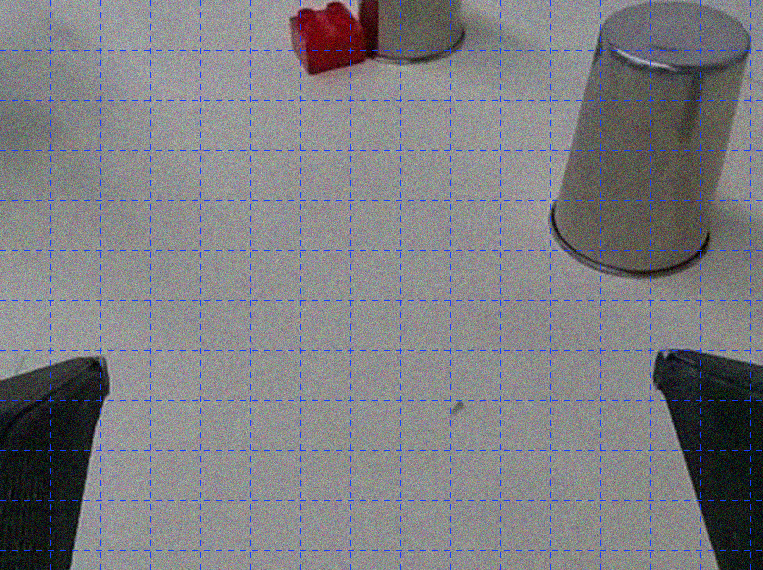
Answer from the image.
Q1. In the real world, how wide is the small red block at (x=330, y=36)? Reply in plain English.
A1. About 0.035 m.

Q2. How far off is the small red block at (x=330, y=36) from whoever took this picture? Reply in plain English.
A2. Estimated at 0.419 m.

